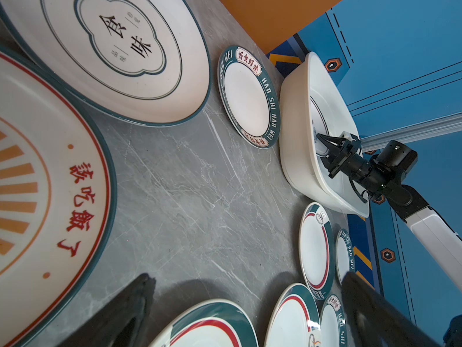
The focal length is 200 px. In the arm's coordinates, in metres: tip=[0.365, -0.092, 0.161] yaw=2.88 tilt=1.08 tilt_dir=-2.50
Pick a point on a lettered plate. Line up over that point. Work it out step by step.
Lettered plate: at (45, 184)
Going straight down, the gripper lands at: (126, 262)
Offset right in the picture ≈ -0.068 m
Offset up in the picture ≈ 0.057 m
Picture right, in the arm's axes = (cos(yaw), sin(yaw)) = (cos(2.88), sin(2.88)) = (-0.966, 0.259)
Picture up, in the arm's axes = (-sin(yaw), cos(yaw)) = (-0.259, -0.966)
Move = offset right · picture right + offset up · picture up = -0.068 · (-0.966, 0.259) + 0.057 · (-0.259, -0.966) = (0.051, -0.073) m
New position = tip + move = (0.365, -0.092) + (0.051, -0.073) = (0.416, -0.165) m
Distance to move = √(0.051² + (-0.073)²) = 0.089 m
Already lined up (within 0.02 m)? 0.089 ≥ 0.02, so no
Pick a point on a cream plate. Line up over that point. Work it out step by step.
Cream plate: at (294, 329)
Going straight down, the gripper lands at: (126, 262)
Offset right in the picture ≈ 0.312 m
Offset up in the picture ≈ -0.135 m
Picture right, in the arm's axes = (cos(yaw), sin(yaw)) = (cos(2.88), sin(2.88)) = (-0.966, 0.259)
Picture up, in the arm's axes = (-sin(yaw), cos(yaw)) = (-0.259, -0.966)
Move = offset right · picture right + offset up · picture up = 0.312 · (-0.966, 0.259) + (-0.135) · (-0.259, -0.966) = (-0.266, 0.211) m
New position = tip + move = (0.365, -0.092) + (-0.266, 0.211) = (0.099, 0.119) m
Distance to move = √((-0.266)² + 0.211²) = 0.340 m
Already lined up (within 0.02 m)? 0.340 ≥ 0.02, so no
